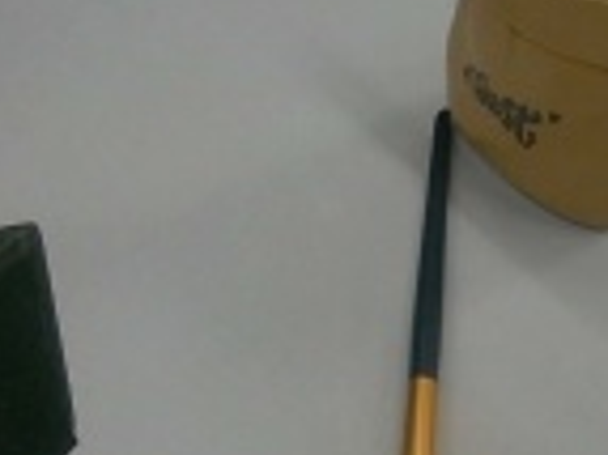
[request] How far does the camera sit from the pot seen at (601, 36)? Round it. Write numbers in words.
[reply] twenty-two centimetres
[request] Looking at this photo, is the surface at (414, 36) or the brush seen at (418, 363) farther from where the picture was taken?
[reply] the surface at (414, 36)
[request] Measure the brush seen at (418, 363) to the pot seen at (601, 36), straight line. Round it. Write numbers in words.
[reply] nine centimetres
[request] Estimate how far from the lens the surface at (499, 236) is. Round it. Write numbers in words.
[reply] twenty-seven centimetres
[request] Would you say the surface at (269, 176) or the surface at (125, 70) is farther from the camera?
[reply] the surface at (125, 70)
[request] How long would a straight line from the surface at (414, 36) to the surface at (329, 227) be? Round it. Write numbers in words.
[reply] ten centimetres
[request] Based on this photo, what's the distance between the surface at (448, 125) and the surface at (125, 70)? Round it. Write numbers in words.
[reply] twelve centimetres
